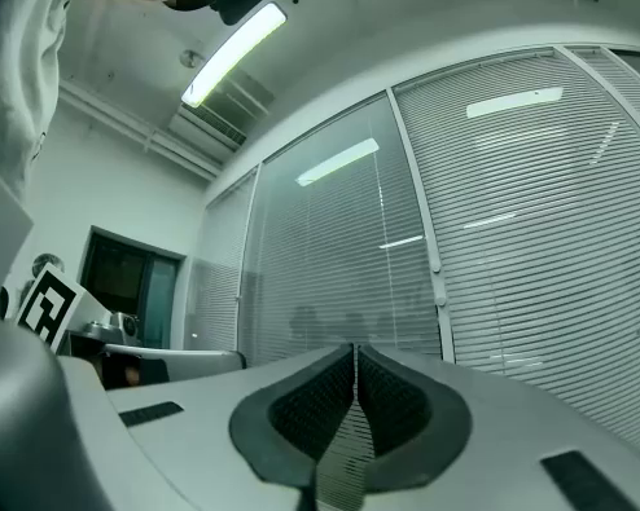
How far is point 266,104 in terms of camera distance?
2.290m

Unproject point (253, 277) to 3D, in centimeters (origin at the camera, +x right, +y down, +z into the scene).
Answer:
(-41.9, 13.8, 122.0)

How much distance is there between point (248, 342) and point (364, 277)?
817mm

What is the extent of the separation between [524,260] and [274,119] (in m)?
2.376

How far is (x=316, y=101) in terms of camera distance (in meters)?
1.411

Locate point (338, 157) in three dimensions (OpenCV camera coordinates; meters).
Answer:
(0.096, -0.565, 1.041)

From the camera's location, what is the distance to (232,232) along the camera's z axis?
158.2 cm

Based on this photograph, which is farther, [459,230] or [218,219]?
[218,219]

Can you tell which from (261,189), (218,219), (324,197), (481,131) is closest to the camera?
(481,131)

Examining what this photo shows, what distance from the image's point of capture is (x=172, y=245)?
7.246 ft

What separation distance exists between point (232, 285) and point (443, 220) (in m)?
1.344

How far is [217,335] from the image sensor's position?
1.349 metres

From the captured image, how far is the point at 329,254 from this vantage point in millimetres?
891

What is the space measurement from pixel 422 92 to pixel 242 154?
1.936 m

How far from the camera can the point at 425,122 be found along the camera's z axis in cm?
74.5

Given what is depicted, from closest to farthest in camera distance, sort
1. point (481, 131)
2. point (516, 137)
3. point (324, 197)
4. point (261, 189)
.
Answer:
point (516, 137), point (481, 131), point (324, 197), point (261, 189)

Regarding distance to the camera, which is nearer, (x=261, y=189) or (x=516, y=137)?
(x=516, y=137)

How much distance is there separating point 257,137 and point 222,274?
151.4 centimetres

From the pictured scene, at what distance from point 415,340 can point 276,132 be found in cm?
196.1

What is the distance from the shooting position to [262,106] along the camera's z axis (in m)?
1.809

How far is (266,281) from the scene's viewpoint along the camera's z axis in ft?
3.703

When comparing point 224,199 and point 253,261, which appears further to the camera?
point 224,199

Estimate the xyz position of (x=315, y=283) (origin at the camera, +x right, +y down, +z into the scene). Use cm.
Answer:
(-2.2, 13.1, 89.8)
